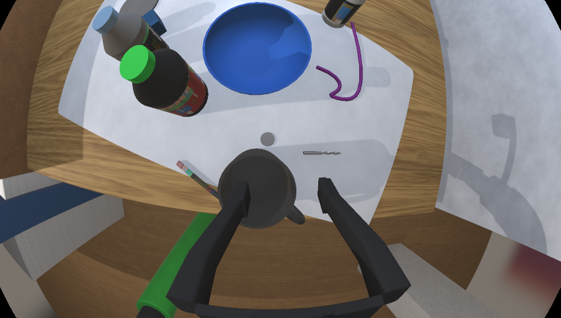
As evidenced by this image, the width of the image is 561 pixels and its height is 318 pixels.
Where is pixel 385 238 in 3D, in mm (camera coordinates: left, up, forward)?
(-902, -685, 1382)

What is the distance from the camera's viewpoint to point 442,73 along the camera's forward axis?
11.89 inches

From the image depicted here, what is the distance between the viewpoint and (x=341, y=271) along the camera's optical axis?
1.359m

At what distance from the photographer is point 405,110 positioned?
0.294 meters

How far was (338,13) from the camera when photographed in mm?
221

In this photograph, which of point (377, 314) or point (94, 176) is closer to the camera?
point (94, 176)

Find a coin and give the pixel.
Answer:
[267, 139]

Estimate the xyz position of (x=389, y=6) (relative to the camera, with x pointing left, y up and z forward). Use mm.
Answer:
(-233, 323, 270)

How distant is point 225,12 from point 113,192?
337 mm

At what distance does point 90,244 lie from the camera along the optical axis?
1.047 m

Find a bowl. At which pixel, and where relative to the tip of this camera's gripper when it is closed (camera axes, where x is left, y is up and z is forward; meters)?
(257, 48), offset (0.037, 0.188, 0.074)

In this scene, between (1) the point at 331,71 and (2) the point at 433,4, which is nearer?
(1) the point at 331,71

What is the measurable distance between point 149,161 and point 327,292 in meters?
1.735

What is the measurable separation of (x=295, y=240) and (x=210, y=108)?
1.221m

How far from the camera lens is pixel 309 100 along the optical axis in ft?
0.885

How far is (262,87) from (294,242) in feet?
4.060

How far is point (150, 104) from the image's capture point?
5.84 inches

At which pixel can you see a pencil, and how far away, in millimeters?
(197, 179), 254 millimeters

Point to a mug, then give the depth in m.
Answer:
[262, 188], 0.271 m

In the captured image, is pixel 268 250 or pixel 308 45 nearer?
pixel 308 45

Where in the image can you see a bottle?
(164, 81)

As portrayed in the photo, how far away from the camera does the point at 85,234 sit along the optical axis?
0.630 m
